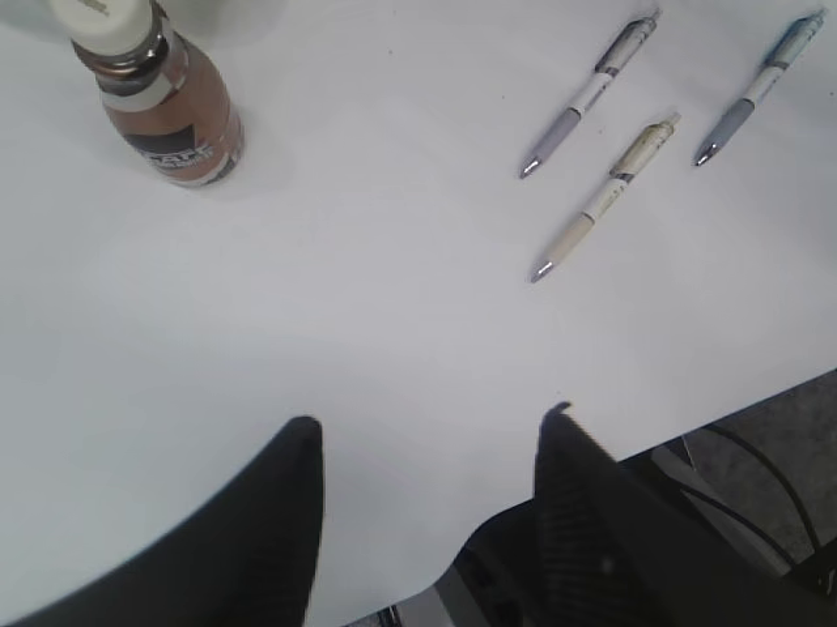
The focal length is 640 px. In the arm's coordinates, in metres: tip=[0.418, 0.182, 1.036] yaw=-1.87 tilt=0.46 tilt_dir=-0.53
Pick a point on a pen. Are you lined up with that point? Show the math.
Pen: pixel (655, 136)
Going straight down, the gripper lands at: (374, 380)
Error right in the picture ≈ 0.179 m
Error up in the picture ≈ 0.158 m
Picture right, in the arm's axes = (cos(yaw), sin(yaw)) = (cos(-1.87), sin(-1.87)) = (-0.295, -0.956)
Picture up, in the arm's axes = (-sin(yaw), cos(yaw)) = (0.956, -0.295)
Move = error right × picture right + error up × picture up = 0.179 × (-0.295, -0.956) + 0.158 × (0.956, -0.295) = (0.098, -0.218) m
Goal = tip + move = (0.418, 0.182) + (0.098, -0.218) = (0.516, -0.036) m
Distance to move = √(0.098² + (-0.218)²) = 0.239 m
Lined up (within 0.02 m)? 0.239 ≥ 0.02, so no
